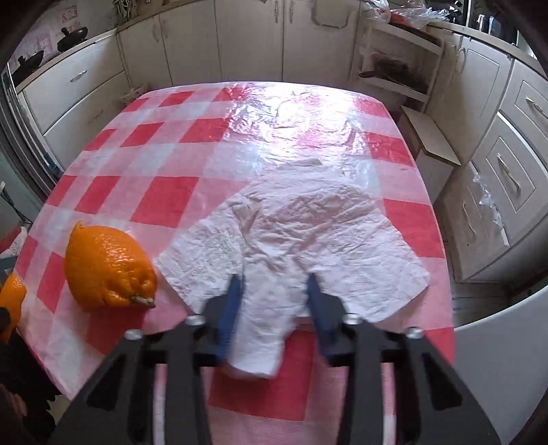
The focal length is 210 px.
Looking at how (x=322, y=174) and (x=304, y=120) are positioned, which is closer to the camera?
(x=322, y=174)

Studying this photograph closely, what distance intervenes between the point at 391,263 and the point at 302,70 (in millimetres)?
1169

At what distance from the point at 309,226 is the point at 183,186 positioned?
116 mm

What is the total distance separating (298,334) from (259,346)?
23mm

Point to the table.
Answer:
[113,164]

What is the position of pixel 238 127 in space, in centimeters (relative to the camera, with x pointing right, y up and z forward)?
(-4.2, 11.9, 22.3)

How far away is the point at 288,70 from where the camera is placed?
90.8cm

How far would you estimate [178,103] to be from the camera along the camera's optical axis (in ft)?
0.898

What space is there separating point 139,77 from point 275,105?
146.5 centimetres

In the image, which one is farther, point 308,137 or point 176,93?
point 176,93

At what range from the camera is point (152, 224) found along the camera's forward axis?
15.2 centimetres

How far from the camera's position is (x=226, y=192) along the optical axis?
0.553ft

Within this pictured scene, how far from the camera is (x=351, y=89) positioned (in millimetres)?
879

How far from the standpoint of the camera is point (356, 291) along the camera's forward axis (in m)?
0.119

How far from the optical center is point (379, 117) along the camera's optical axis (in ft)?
0.810

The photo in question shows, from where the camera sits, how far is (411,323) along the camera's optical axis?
106mm

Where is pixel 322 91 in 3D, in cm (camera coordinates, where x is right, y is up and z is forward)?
(8.0, 22.8, 28.7)

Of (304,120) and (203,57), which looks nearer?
(304,120)

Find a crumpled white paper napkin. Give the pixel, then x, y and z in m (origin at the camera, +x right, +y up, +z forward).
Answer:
[308,236], at (0.023, -0.005, 0.139)
